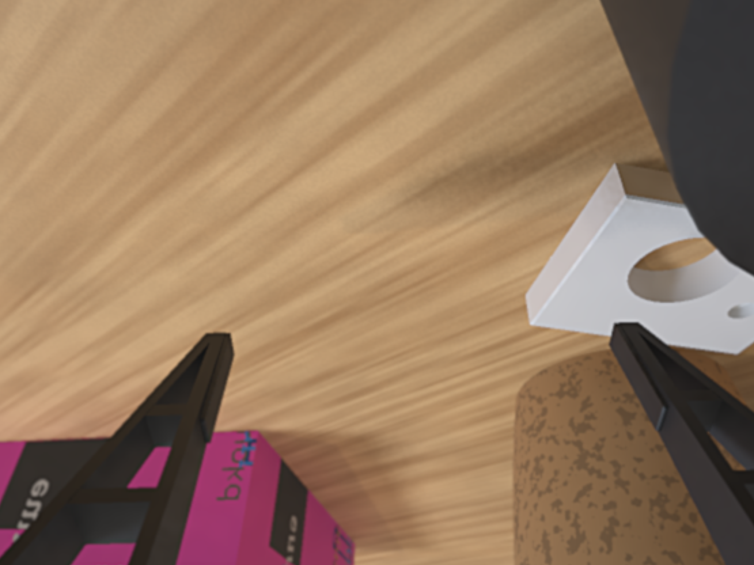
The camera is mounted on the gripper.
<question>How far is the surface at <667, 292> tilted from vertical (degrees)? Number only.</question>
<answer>0</answer>
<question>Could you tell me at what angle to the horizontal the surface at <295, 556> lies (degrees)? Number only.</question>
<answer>90</answer>
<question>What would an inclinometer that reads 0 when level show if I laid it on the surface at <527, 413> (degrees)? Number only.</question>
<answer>81</answer>
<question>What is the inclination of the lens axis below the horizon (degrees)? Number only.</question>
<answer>36</answer>
